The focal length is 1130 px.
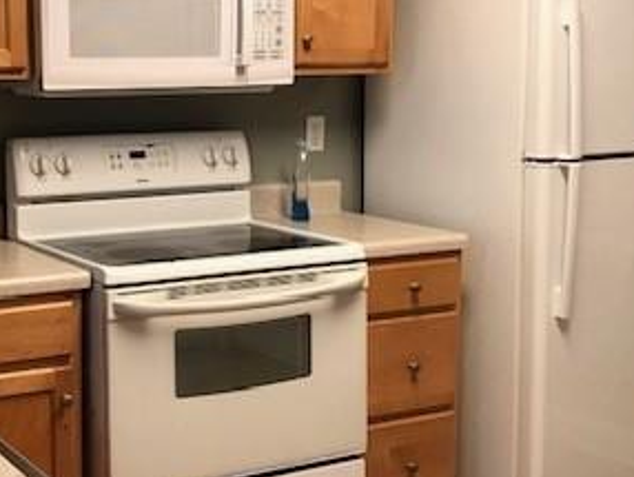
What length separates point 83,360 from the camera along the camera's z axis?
2601mm

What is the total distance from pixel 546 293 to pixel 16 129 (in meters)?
1.49

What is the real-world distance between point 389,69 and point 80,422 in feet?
4.59

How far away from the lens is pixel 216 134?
323cm

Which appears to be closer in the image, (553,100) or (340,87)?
(553,100)

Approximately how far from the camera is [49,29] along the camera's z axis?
8.68ft

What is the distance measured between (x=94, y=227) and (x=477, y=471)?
4.25ft

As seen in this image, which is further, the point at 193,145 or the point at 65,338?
the point at 193,145

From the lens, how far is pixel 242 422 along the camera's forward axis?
2.74m

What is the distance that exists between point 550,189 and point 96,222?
1199mm

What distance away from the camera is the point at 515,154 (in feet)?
10.1

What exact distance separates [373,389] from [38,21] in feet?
4.26

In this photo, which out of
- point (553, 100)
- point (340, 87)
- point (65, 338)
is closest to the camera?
point (65, 338)

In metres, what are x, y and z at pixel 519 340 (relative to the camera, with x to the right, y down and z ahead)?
(0.54, 0.27, 3.16)

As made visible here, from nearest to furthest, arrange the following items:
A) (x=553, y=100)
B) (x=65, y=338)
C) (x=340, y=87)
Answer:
(x=65, y=338) → (x=553, y=100) → (x=340, y=87)

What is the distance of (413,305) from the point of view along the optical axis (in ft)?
10.2

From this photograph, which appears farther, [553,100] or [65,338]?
[553,100]

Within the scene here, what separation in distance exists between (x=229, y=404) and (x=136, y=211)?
0.66 m

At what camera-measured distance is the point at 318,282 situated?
2787mm

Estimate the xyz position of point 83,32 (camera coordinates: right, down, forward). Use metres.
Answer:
(-0.57, -0.50, 2.70)

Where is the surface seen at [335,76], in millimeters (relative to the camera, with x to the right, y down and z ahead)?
(55, -495, 3485)

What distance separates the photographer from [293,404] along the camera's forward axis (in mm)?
2822

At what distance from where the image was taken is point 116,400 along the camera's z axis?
254 cm
